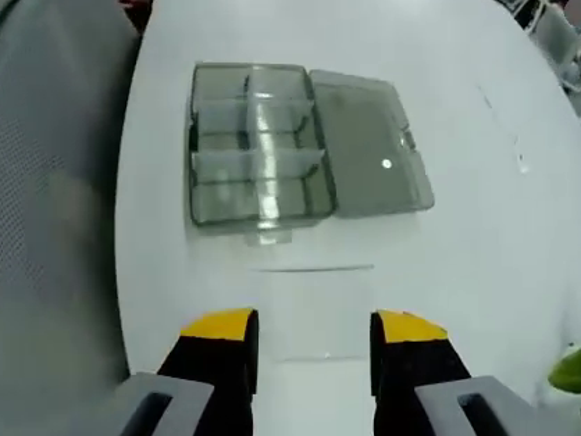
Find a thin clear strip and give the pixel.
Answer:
[314,271]

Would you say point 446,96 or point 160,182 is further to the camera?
point 446,96

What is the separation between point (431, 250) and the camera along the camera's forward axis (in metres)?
0.298

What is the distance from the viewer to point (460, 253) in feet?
1.004

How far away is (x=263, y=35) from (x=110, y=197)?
0.280 metres

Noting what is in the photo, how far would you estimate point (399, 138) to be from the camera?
0.303 meters

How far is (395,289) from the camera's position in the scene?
27.7 cm

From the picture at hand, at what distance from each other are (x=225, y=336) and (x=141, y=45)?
1.217 ft

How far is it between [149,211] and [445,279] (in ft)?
1.022

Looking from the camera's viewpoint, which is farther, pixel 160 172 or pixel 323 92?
pixel 323 92

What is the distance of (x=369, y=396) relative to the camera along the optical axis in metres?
0.239

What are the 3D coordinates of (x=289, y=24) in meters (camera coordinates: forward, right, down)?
(0.357, -0.006, -0.277)

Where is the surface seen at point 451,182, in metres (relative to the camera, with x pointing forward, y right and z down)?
(0.334, 0.204, -0.041)

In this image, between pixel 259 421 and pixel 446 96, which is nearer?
pixel 259 421

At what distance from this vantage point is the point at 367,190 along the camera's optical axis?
27.1 centimetres

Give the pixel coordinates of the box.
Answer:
(205, 206)

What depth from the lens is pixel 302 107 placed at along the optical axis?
0.259 metres

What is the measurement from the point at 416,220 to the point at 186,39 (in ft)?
1.178

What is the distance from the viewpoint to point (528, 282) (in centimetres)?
32.0
